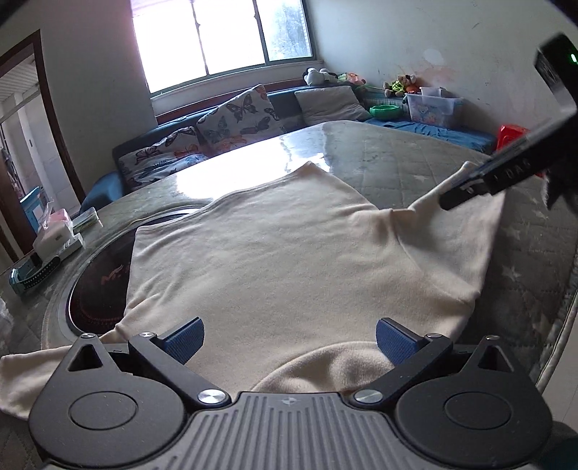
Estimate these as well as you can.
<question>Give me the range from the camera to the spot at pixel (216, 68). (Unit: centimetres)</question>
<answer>Estimated at 230.9 cm.</answer>
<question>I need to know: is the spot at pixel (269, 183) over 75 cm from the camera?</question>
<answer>no</answer>
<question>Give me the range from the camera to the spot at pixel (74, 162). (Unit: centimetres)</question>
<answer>Roughly 148.6 cm.</answer>
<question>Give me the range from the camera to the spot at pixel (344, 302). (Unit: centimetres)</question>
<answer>Looks like 18.7 cm.</answer>
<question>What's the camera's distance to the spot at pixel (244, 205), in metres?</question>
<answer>About 0.339 m from the camera.</answer>
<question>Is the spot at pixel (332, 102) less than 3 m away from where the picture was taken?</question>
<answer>yes</answer>
